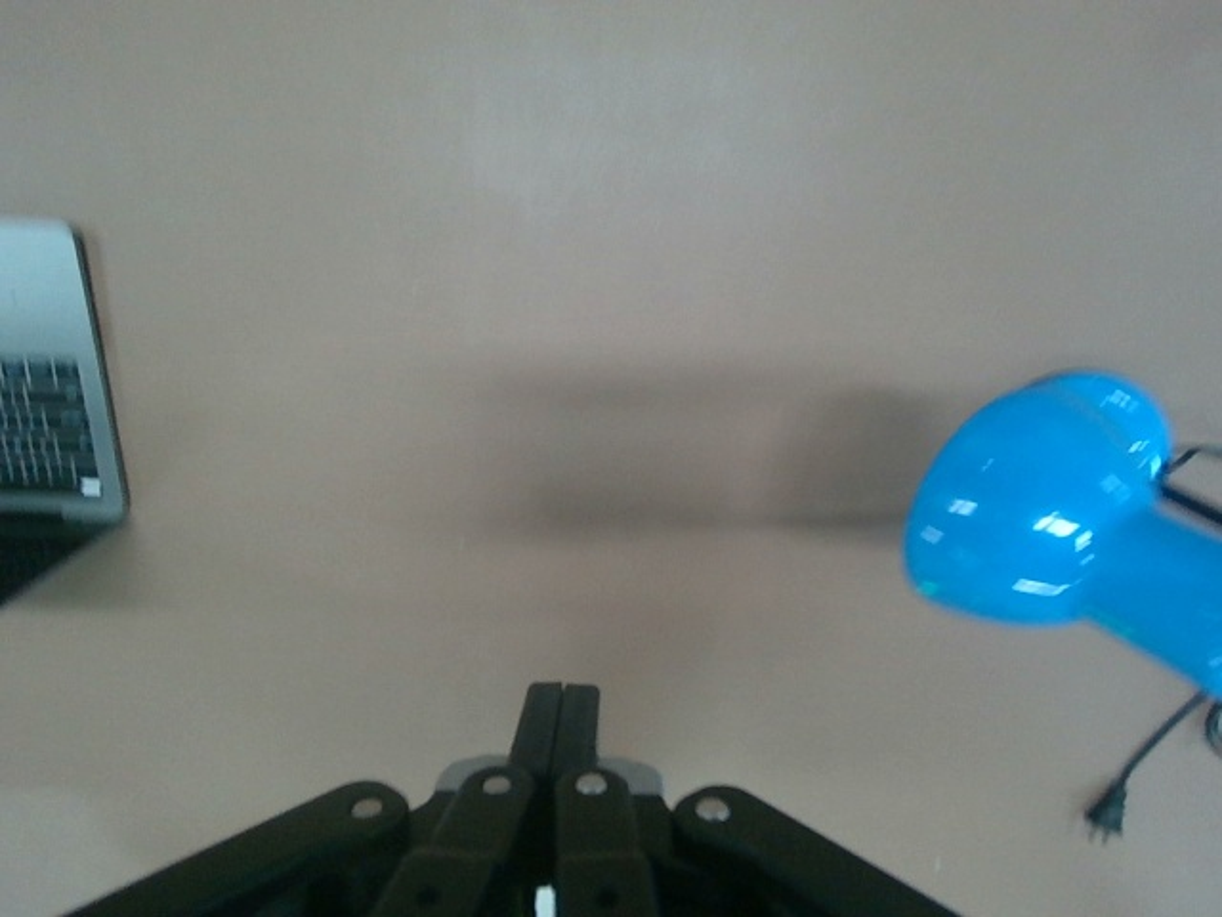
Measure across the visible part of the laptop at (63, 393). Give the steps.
Physical size ≈ 22.9 cm
Edge pixels: (63, 224), (63, 560)
Size in pixels = 560 - 224 = 336 px
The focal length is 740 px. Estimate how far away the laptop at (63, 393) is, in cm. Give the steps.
Depth = focal length × physical size / size in pixels = 740 × 22.9 / 336 = 50.4 cm
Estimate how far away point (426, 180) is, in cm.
48.5
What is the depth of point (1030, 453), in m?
0.31
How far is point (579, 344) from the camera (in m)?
0.52
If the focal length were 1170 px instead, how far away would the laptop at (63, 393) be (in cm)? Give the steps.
Depth = focal length × physical size / size in pixels = 1170 × 22.9 / 336 = 79.7 cm
